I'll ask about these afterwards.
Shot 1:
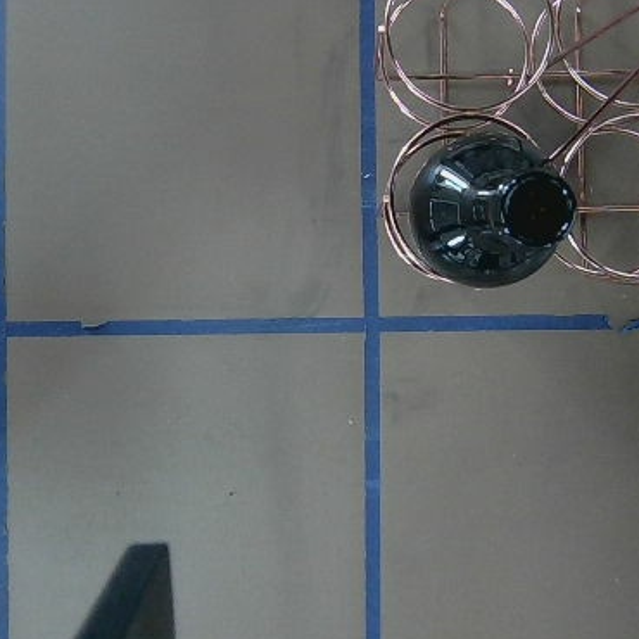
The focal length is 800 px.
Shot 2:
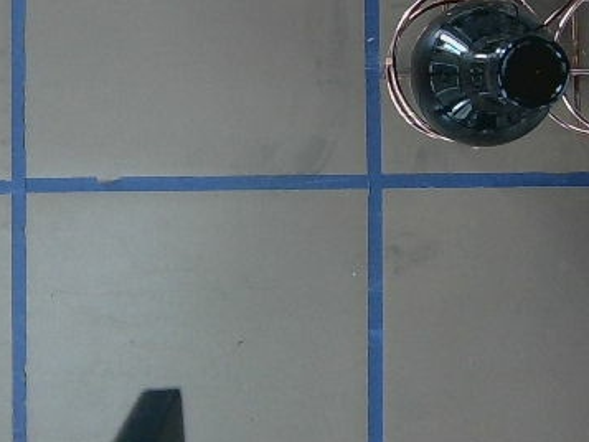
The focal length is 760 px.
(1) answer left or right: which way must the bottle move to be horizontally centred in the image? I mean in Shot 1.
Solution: left
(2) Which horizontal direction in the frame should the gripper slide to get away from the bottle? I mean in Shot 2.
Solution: left
